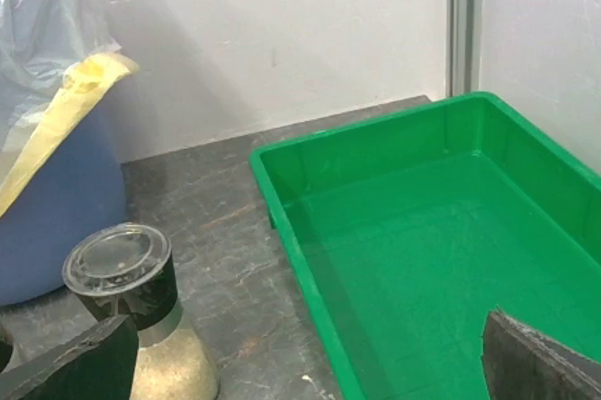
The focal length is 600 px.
From the camera's view, which way should the gripper move to get away from the jar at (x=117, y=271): right or left?
=> right
The green tray at (x=443, y=218) would end up on which side, right or left, if the picture were turned through 180°?
=> left
Measuring the jar's sideways offset from the gripper along the camera's right-to-left axis, is it negative or positive?
=> positive
